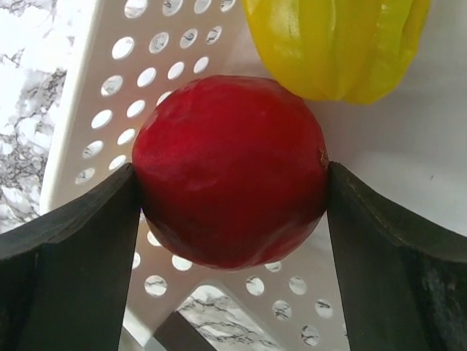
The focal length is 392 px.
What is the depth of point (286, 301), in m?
0.21
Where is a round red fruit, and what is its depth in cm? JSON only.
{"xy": [228, 148], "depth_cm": 11.5}
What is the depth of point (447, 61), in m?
0.14
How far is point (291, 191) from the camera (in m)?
0.12
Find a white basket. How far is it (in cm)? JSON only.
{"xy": [151, 29], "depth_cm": 12.6}
